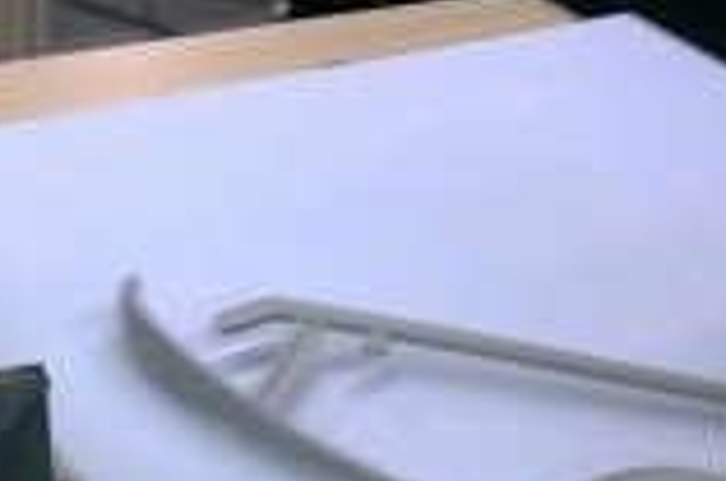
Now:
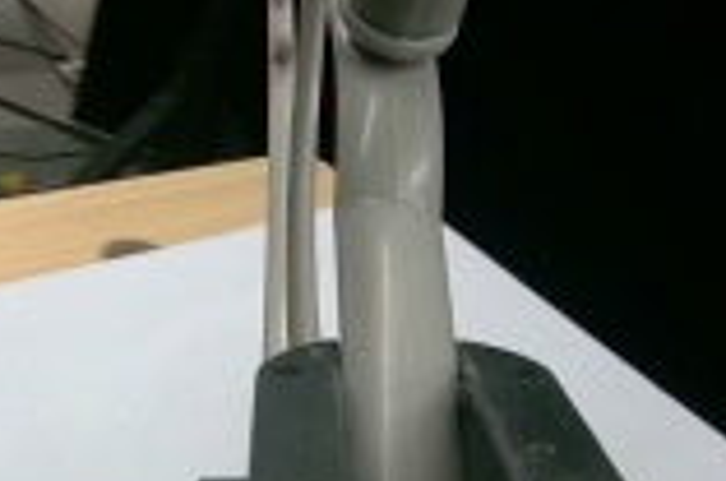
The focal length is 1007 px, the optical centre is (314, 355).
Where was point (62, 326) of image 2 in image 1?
[285, 118]
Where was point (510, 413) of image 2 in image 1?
on the gripper
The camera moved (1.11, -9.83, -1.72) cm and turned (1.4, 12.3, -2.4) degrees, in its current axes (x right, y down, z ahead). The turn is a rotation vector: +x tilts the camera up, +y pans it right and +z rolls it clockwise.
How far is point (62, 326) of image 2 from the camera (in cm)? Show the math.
Match in image 1: (285, 118)
Lens distortion: small
With the camera's turn undone = (285, 118) rotated by (-1.4, -12.3, 2.4) degrees = (75, 132)
Parallax in y = 132 - 326 = -194 px
Pixels from centre = 132 - 355 = -223 px
Depth = (focal length * move down - pixels from centre * move ahead) / parallax = (1007 * (-9.83) - (-223) * (-1.72)) / (-194) = (-9898.81 - 383.56) / (-194) = -10282.37 / (-194) = 53.0 cm
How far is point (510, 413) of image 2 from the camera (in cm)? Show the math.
Match in image 1: it moves with the camera, so can't triangulate
Depth by eye ~ 9.4 cm
